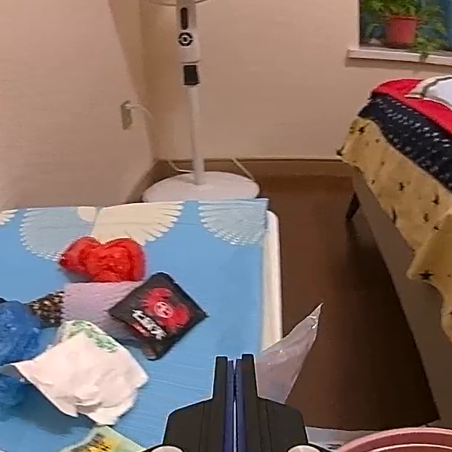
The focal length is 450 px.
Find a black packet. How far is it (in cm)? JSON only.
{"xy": [160, 313], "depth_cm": 43.1}
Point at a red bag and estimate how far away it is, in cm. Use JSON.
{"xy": [102, 257], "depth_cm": 45.8}
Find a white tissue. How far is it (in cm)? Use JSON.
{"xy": [86, 381], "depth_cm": 33.3}
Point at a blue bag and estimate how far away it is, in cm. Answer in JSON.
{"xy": [8, 342], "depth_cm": 35.5}
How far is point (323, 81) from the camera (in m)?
1.517
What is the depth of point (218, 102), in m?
1.571
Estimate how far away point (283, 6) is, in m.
1.374
